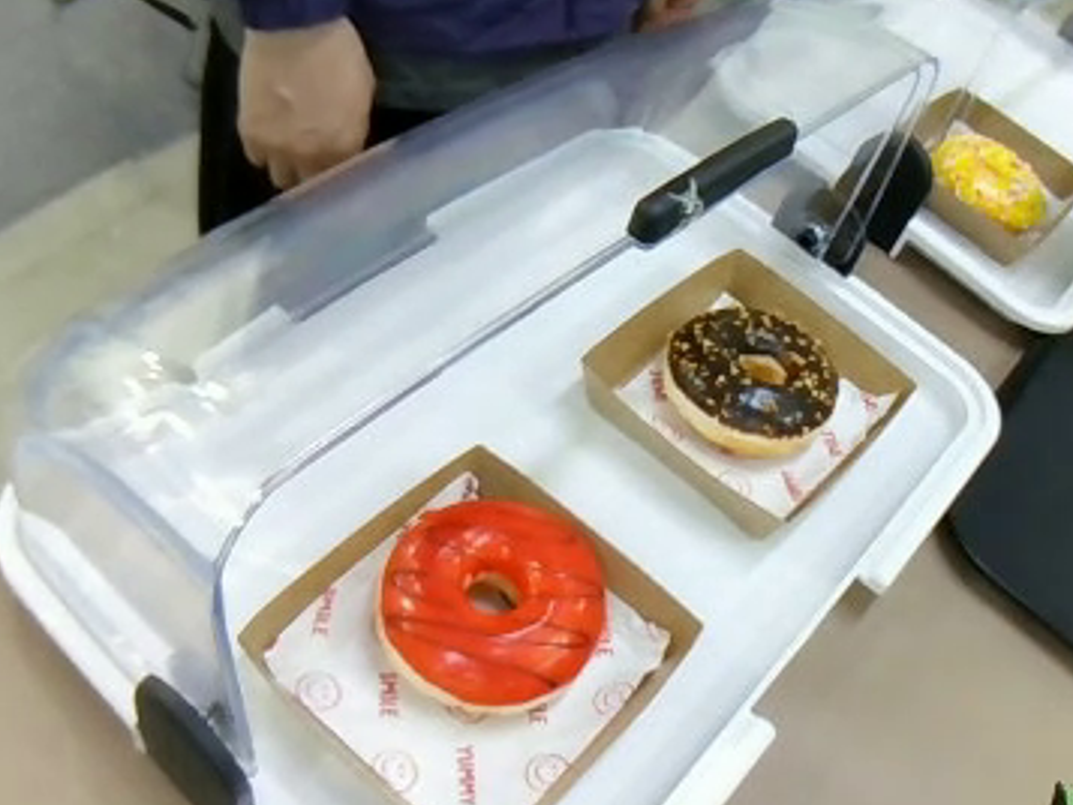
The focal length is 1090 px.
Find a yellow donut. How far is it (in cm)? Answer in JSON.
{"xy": [975, 166], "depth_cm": 74.2}
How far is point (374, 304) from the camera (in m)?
0.331
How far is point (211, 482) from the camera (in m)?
0.273
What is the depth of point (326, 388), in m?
0.303
